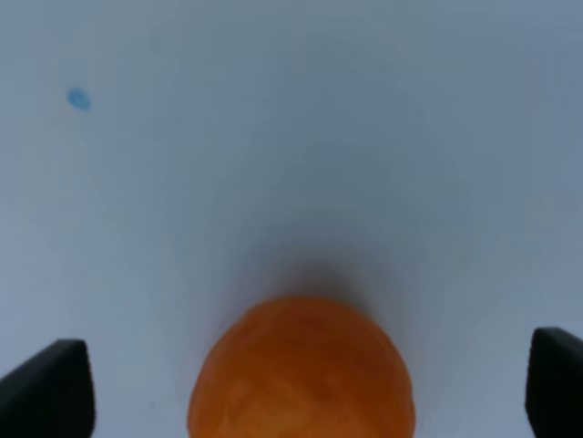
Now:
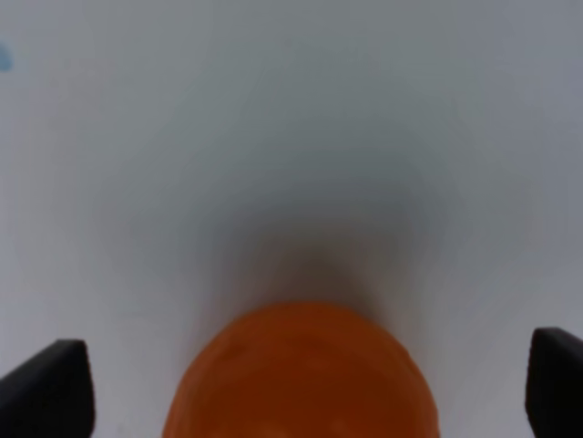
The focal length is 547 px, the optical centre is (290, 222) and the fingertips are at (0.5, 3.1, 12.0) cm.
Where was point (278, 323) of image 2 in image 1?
[285, 310]
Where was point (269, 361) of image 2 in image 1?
[276, 335]
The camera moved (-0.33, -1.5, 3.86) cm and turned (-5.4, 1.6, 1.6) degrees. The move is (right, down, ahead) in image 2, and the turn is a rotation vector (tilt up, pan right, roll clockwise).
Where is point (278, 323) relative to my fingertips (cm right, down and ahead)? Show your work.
In image 1: (285, 310)
Lens distortion: small
With the camera's turn undone = (285, 310) rotated by (5.4, -1.6, -1.6) degrees = (272, 258)
Shift in y = 258 - 323 = -65 px
Pixels from centre = 258 - 222 = 36 px
Depth = (focal length * move down - pixels from centre * move ahead) / shift = (547 * (-1.5) - 36 * 3.86) / (-65) = (-820.5 - 138.96) / (-65) = -959.46 / (-65) = 14.8 cm
Right of the camera = (x - centre x) * depth / focal length = (278 - 290) * 14.8 / 547 = -0.3 cm
Down from the camera = (y - centre y) * depth / focal length = (323 - 222) * 14.8 / 547 = 2.7 cm
Offset = (right, down, depth) - fingertips = (-0.3, 2.7, 14.8) - (0.5, 3.1, 12.0) = (-0.8, -0.4, 2.8) cm
Between the fingers? no
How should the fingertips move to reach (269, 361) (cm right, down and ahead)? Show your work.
In image 1: (276, 335)
Lens distortion: small
With the camera's turn undone = (276, 335) rotated by (5.4, -1.6, -1.6) degrees = (263, 283)
Shift in y = 283 - 361 = -78 px
Pixels from centre = 283 - 222 = 61 px
Depth = (focal length * move down - pixels from centre * move ahead) / shift = (547 * (-1.5) - 61 * 3.86) / (-78) = (-820.5 - 235.46) / (-78) = -1055.96 / (-78) = 13.5 cm
Right of the camera = (x - centre x) * depth / focal length = (269 - 290) * 13.5 / 547 = -0.5 cm
Down from the camera = (y - centre y) * depth / focal length = (361 - 222) * 13.5 / 547 = 3.4 cm
Offset = (right, down, depth) - fingertips = (-0.5, 3.4, 13.5) - (0.5, 3.1, 12.0) = (-1.0, 0.3, 1.5) cm
Between the fingers? maybe
